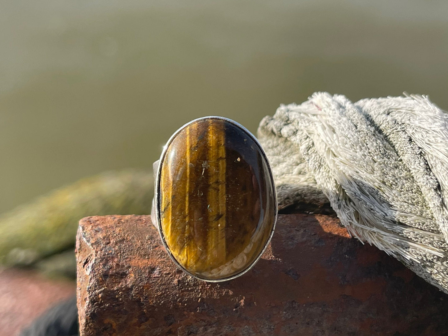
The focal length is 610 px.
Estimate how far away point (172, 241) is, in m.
0.100
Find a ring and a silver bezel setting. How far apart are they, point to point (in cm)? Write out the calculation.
Ring: at (214, 198), depth ≈ 9.7 cm
Silver bezel setting: at (158, 199), depth ≈ 10.1 cm
Difference across the image ≈ 0.9 cm
Depth difference = 10.1 − 9.7 = 0.4 cm
Distance = √(difference across the image² + depth difference²) = √(0.9² + 0.4²) = 1.0 cm
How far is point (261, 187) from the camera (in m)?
0.100
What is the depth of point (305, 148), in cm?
12.1
